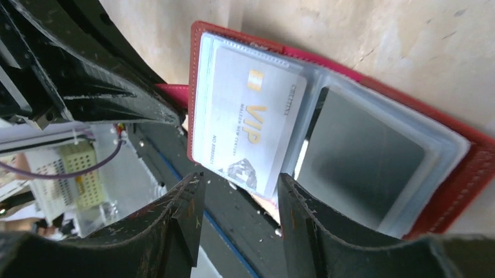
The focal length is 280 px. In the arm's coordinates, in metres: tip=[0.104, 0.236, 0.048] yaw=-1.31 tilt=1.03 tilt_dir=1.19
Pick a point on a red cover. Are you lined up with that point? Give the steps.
Red cover: pixel (483, 162)
Where the gripper would land if lowered vertically: (274, 165)
Offset right in the image ≈ 0.090 m
Offset up in the image ≈ 0.031 m
Image right, in the arm's axes = (cos(yaw), sin(yaw)) = (cos(-1.31), sin(-1.31)) = (0.258, -0.966)
Image up, in the arm's axes = (-sin(yaw), cos(yaw)) = (0.966, 0.258)
Move = offset right · image right + offset up · image up = 0.090 · (0.258, -0.966) + 0.031 · (0.966, 0.258) = (0.053, -0.079) m
Target = tip + move = (0.104, 0.236) + (0.053, -0.079) = (0.157, 0.157) m
Length of the move = √(0.053² + (-0.079)²) = 0.095 m
Lined up (within 0.02 m)? 0.095 ≥ 0.02, so no
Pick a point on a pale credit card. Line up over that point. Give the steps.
Pale credit card: pixel (249, 106)
Where the gripper would land if lowered vertically: (274, 165)
Offset right in the image ≈ -0.014 m
Offset up in the image ≈ 0.034 m
Image right, in the arm's axes = (cos(yaw), sin(yaw)) = (cos(-1.31), sin(-1.31)) = (0.258, -0.966)
Image up, in the arm's axes = (-sin(yaw), cos(yaw)) = (0.966, 0.258)
Move = offset right · image right + offset up · image up = -0.014 · (0.258, -0.966) + 0.034 · (0.966, 0.258) = (0.029, 0.022) m
Target = tip + move = (0.104, 0.236) + (0.029, 0.022) = (0.133, 0.258) m
Length of the move = √(0.029² + 0.022²) = 0.036 m
Lined up already (within 0.02 m)? 0.036 ≥ 0.02, so no
